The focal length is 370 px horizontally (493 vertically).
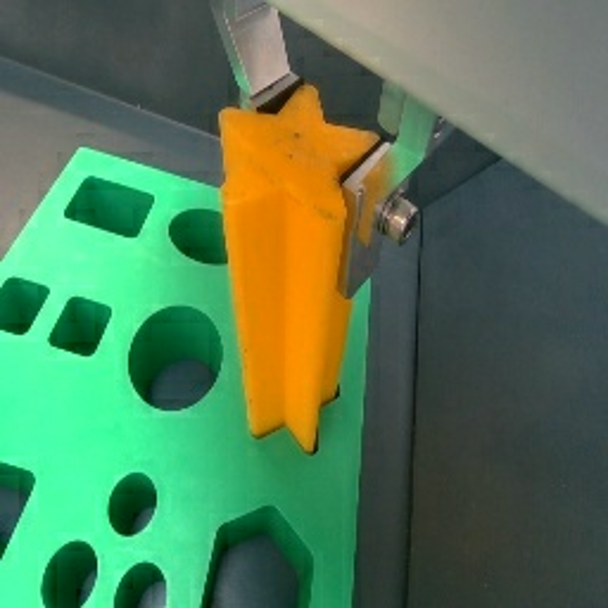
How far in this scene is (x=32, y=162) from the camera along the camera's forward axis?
12.95 inches

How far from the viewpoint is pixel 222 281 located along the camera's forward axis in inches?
9.40

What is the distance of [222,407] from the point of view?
19.6 centimetres

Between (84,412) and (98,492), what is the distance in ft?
0.112

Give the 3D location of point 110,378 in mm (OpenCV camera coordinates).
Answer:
(-101, 30, 199)

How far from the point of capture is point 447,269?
314 millimetres

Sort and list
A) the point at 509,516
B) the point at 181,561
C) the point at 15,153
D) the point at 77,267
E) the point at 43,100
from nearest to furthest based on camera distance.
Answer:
the point at 181,561
the point at 509,516
the point at 77,267
the point at 15,153
the point at 43,100

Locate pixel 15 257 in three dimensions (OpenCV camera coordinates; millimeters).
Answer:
(-171, -21, 223)

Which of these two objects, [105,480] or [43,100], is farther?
[43,100]

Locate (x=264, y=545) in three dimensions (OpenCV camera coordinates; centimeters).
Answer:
(-1.7, 9.3, 18.9)

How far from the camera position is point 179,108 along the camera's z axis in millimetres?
382

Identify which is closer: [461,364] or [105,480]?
[105,480]

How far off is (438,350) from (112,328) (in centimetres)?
22.4

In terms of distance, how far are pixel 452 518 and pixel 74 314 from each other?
24.3 centimetres

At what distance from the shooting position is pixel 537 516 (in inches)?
7.39

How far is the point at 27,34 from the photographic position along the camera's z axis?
377mm

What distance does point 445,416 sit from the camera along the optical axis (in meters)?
0.249

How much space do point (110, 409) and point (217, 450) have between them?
0.190ft

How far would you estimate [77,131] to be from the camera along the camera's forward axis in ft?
1.171

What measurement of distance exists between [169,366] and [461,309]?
0.710 feet

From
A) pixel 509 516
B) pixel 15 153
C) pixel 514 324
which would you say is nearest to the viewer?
pixel 509 516

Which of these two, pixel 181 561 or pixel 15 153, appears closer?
pixel 181 561

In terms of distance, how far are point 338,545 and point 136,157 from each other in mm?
315
